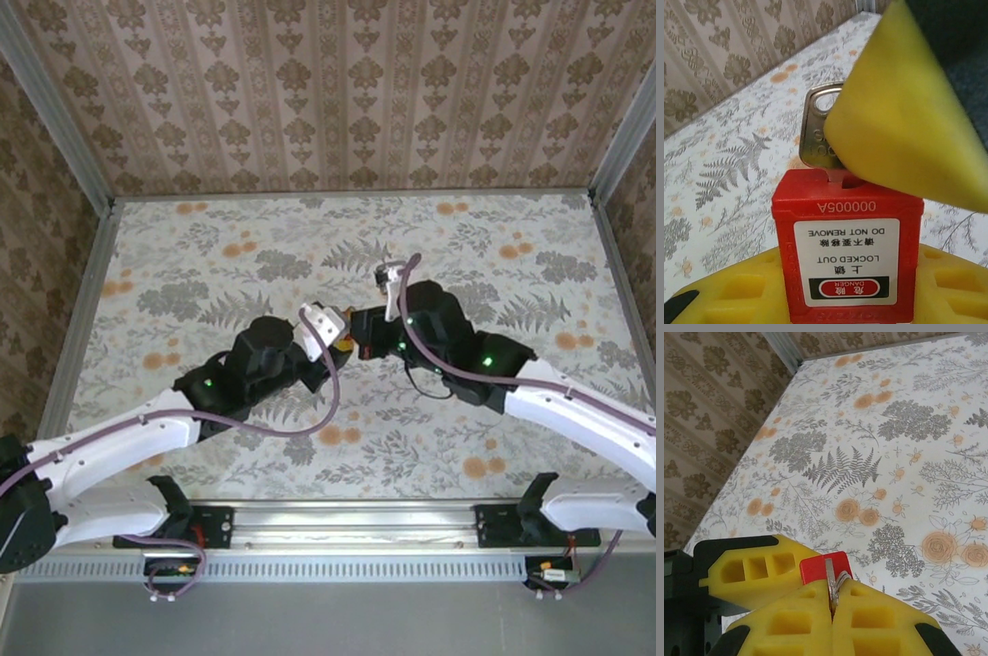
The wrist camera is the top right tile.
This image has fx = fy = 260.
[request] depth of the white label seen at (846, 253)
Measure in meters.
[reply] approx. 0.070 m
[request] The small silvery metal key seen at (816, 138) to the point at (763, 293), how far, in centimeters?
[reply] approx. 4.0 cm
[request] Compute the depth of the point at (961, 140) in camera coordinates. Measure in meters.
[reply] approx. 0.035 m
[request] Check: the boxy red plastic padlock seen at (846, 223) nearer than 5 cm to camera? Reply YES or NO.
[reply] NO
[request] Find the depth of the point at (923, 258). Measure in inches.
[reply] approx. 3.0 in
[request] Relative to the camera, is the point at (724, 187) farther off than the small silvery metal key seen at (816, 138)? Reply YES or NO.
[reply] YES
